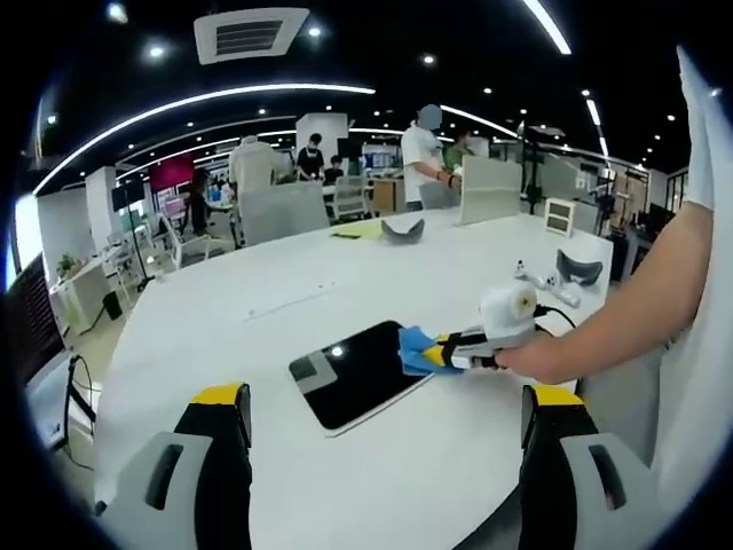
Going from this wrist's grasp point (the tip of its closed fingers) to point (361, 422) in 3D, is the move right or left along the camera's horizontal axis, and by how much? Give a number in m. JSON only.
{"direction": "left", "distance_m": 0.025}

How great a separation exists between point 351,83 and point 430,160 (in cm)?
351.9

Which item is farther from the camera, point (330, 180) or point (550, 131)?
point (550, 131)

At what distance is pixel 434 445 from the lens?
257 mm

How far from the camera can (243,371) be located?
0.366m

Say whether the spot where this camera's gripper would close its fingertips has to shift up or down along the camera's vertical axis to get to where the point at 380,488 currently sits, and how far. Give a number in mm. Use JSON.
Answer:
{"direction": "down", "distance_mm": 191}

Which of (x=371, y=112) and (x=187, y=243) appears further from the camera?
(x=371, y=112)

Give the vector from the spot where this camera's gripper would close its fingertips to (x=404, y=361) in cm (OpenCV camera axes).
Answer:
(4.1, 8.2, 26.0)

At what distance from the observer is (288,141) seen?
5.603m

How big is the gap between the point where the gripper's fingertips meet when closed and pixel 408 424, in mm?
223

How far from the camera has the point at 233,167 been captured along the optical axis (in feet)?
5.232

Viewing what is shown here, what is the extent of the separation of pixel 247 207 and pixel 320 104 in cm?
522.7

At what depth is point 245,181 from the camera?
162.3 centimetres

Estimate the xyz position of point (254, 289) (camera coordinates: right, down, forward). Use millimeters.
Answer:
(-373, 24, 646)

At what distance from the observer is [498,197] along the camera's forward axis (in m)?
1.329

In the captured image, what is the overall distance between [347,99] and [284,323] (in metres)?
5.791

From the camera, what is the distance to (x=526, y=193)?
1824 millimetres

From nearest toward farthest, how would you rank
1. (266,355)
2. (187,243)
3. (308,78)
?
(266,355), (187,243), (308,78)

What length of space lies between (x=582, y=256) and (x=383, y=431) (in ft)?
3.676

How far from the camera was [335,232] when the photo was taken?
44.33 inches

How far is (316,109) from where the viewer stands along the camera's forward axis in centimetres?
464.6

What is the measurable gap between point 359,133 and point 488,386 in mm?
6543

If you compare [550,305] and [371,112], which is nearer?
[550,305]

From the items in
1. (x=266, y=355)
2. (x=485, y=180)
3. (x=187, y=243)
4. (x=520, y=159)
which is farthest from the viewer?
(x=520, y=159)

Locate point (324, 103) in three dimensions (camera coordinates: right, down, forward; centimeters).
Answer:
(-134.0, -417.3, 448.8)

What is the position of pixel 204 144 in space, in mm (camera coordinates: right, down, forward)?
(-4803, -3687, 4476)

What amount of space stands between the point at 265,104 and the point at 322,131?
65.72 inches
